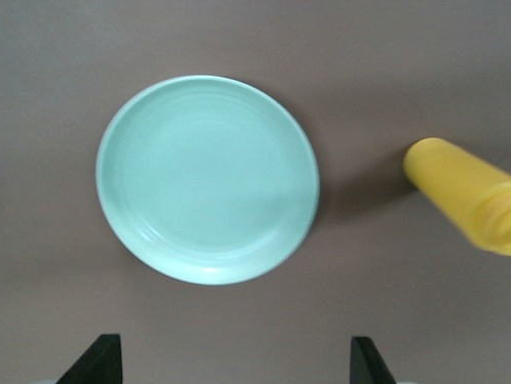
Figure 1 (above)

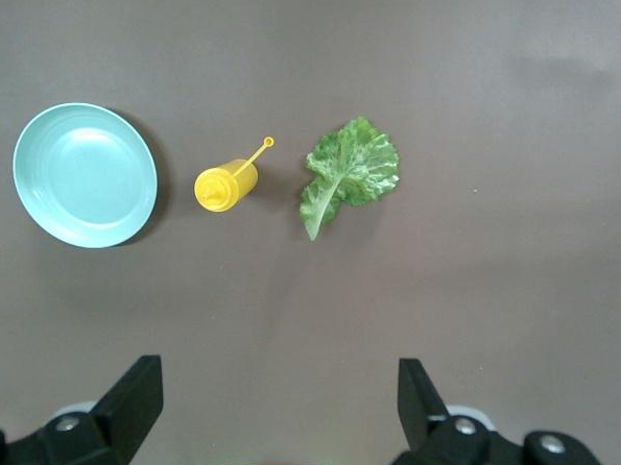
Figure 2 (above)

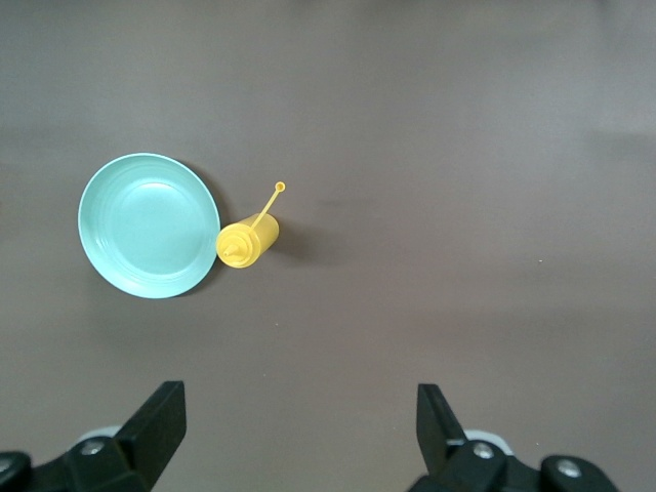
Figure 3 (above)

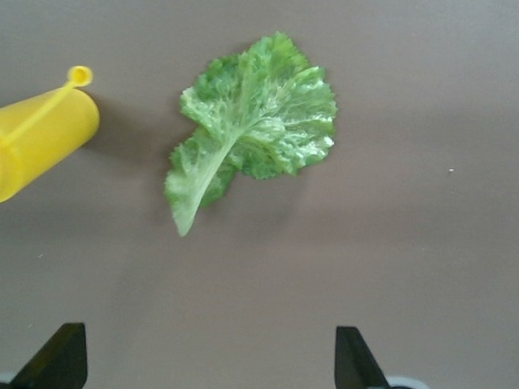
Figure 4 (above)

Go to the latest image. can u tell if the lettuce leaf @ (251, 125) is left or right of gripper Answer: right
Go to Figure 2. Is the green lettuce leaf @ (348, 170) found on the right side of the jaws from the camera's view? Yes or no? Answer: yes
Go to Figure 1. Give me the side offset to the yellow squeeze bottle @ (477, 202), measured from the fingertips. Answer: right 14.6 cm
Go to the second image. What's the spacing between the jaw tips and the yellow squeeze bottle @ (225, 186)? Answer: approx. 28.4 cm
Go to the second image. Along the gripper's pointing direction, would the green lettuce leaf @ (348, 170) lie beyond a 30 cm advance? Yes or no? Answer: yes
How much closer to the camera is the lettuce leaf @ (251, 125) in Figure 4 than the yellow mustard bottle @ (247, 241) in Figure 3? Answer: 6.9 cm
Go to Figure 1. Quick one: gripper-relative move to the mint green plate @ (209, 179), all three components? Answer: left 4.1 cm, then up 5.7 cm, then forward 21.9 cm
